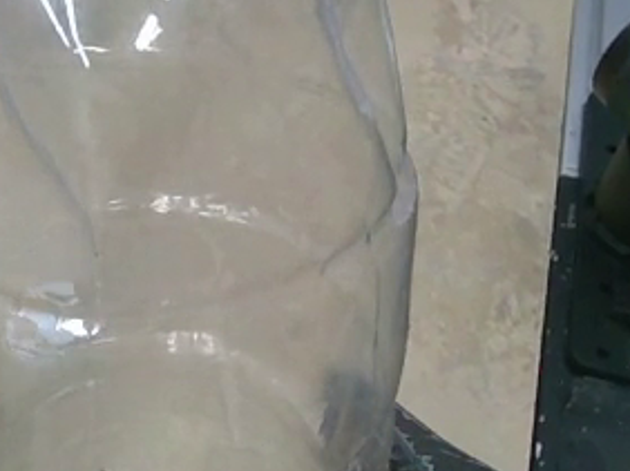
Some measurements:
Input: Estimate depth: the surface at <566, 255>. (Unit: cm) No need to be exact. Digits only.
Output: 49
Input: Can you measure the surface at <414, 43> to the surface at <519, 409>? (Unit: cm) No need to be exact. Digits only.
Output: 26
Input: What's the distance from my viewpoint to the surface at <519, 409>? (Unit: cm) No need to be exact. Digits only.
Output: 44
Input: Guess how far the surface at <476, 41> is from the lens. (Unit: cm) No need to be exact. Digits only.
Output: 60
Input: Which is further into the scene, the surface at <452, 56> or the surface at <418, 300>?
Output: surface at <452, 56>
Input: Find the distance between the surface at <380, 463> and the camera. (Unit: cm) No need to be exact. Digits only.
Output: 11
Input: What's the z-distance of the surface at <414, 43> from the camera? (Unit: cm) No need to be exact. Digits only.
Output: 59
